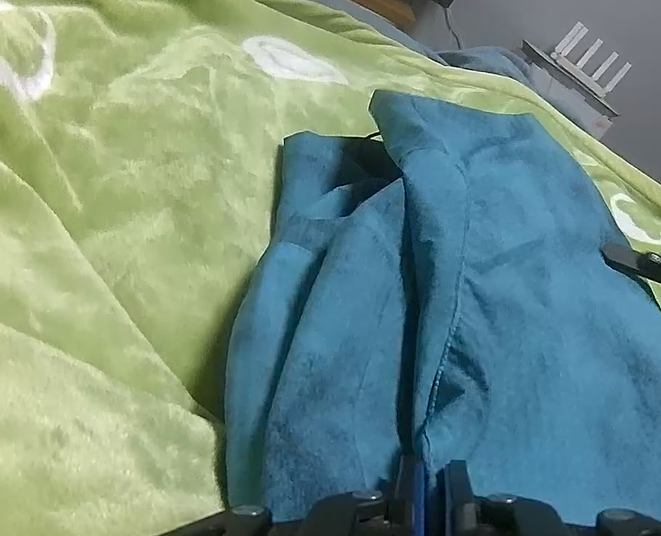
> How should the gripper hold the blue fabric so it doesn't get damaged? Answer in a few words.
Pinch it gently, without yanking
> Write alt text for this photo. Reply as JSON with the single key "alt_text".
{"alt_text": "Black gripper jaws at a folded blue cloth lying on a fuzzy green blanket with white patterns"}
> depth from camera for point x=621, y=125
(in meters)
1.95 meters.
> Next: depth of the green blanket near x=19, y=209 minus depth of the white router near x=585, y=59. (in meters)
-1.62 meters.
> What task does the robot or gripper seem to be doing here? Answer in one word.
Folding
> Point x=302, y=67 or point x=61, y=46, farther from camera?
Point x=302, y=67.
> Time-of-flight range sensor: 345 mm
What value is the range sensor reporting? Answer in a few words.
345 mm
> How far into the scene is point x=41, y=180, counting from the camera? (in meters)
0.23 meters.
